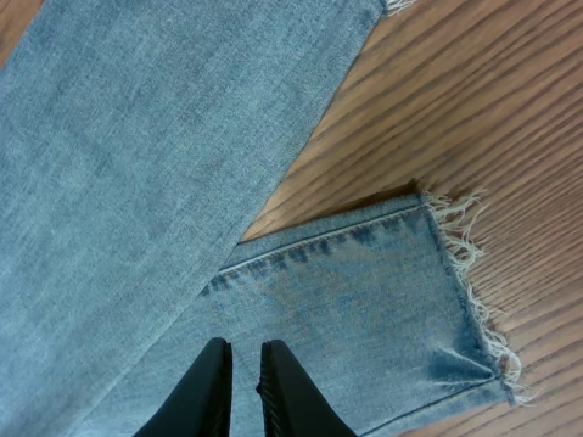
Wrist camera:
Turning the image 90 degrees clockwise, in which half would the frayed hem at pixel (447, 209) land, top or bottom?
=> bottom
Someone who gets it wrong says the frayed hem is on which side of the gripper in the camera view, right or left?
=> left
